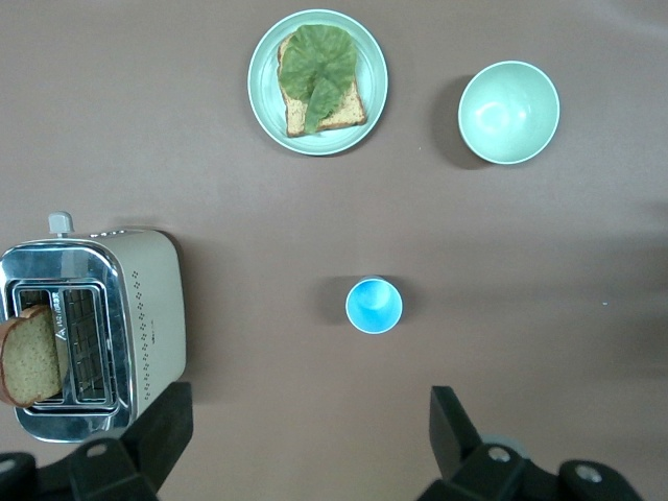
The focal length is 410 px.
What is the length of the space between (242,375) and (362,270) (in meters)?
0.261

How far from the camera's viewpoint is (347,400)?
0.661 metres

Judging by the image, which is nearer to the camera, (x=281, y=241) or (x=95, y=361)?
(x=95, y=361)

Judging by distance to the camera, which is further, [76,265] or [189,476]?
[189,476]

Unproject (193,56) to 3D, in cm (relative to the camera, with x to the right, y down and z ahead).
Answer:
(-21.3, -29.3, 59.4)

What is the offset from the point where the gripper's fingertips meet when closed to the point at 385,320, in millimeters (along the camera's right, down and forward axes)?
(80, 32, 416)

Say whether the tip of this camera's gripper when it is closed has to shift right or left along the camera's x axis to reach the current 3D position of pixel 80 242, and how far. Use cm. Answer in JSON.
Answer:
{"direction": "left", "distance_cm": 28.6}

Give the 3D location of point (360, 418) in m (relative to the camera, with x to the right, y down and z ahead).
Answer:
(0.038, 0.269, 0.665)

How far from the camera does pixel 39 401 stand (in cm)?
47.1

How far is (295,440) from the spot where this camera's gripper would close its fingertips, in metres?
0.570

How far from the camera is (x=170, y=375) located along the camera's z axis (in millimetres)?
579

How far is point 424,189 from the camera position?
0.613m

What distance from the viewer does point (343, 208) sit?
620mm

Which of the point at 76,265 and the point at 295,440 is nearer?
the point at 76,265

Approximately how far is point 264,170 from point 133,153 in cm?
20.4

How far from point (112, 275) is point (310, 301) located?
285mm

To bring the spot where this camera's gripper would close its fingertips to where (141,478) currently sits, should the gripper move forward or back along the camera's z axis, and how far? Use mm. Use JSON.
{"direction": "back", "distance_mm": 77}

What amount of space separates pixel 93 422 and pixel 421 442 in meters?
0.484

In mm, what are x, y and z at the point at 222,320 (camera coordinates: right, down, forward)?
(-184, 106, 648)

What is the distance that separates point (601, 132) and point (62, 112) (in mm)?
811

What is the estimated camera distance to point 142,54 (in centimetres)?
59.5

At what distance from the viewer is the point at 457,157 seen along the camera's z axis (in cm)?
60.5

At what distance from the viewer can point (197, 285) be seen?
2.103 feet

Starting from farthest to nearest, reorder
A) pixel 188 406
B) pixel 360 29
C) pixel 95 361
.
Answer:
pixel 360 29
pixel 95 361
pixel 188 406

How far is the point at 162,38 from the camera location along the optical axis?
59.1 cm

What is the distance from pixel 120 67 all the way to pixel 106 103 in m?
0.058

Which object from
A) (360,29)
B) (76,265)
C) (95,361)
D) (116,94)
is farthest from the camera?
(116,94)
